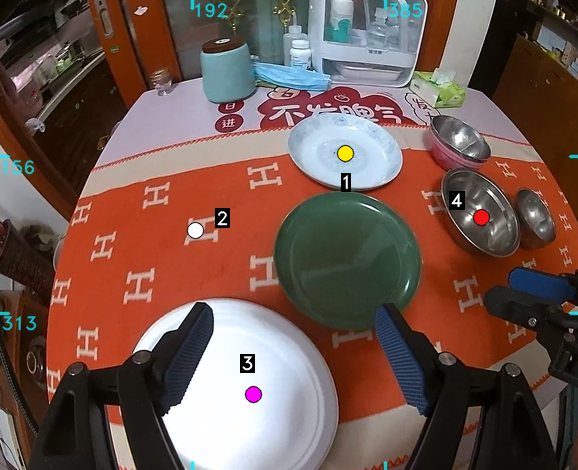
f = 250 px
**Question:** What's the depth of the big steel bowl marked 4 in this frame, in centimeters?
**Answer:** The camera is 31.9 centimetres from the big steel bowl marked 4.

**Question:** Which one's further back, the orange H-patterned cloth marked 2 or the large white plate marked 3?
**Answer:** It's the orange H-patterned cloth.

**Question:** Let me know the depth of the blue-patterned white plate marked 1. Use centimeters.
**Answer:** About 38.3 centimetres from the camera.

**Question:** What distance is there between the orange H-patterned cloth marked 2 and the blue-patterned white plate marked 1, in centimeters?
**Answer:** My estimate is 25.5 centimetres.

